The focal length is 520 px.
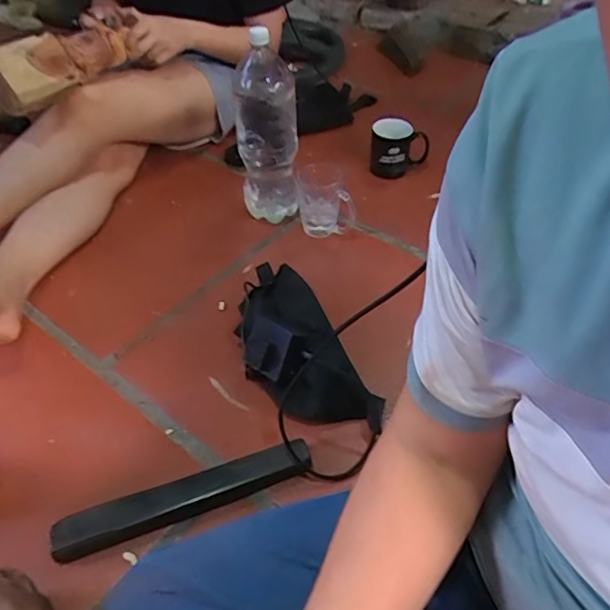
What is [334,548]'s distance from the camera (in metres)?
0.358

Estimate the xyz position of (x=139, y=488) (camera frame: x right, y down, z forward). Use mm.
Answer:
(-210, 232, 664)

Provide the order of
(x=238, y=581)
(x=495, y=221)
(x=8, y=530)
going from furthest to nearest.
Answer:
(x=8, y=530), (x=238, y=581), (x=495, y=221)

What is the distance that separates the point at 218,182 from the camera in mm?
1076

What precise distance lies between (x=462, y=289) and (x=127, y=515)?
48.7 cm

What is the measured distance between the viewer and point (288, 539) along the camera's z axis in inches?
17.71

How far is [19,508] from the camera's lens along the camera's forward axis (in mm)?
618

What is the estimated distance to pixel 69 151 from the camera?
0.912 meters

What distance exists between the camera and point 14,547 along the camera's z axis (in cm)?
59.0

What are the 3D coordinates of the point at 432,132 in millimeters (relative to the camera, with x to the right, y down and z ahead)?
(352, -477, 1448)

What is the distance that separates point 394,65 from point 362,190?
582 millimetres

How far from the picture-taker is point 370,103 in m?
1.307

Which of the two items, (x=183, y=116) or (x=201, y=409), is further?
(x=183, y=116)

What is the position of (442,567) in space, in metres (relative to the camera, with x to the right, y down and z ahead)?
(0.092, 0.175, 0.350)

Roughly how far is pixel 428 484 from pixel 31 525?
492mm

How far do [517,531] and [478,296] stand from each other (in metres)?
0.189

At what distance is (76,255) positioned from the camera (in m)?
0.916

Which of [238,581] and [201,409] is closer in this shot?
[238,581]

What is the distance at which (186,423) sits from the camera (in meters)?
0.703

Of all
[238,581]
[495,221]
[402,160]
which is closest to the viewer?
[495,221]

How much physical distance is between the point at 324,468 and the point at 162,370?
278 mm

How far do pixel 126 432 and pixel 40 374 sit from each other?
160 millimetres
